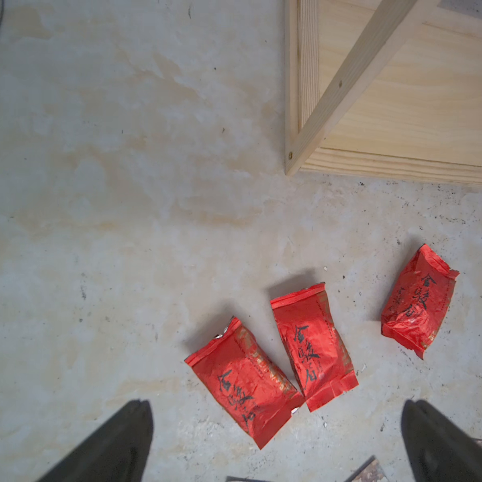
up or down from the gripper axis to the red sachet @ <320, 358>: down
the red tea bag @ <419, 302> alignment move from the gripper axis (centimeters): right by 14.4, down by 6.6
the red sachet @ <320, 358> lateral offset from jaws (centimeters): right by 4.6
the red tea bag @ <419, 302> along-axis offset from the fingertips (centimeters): 15.0
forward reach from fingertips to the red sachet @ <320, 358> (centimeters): 11.6
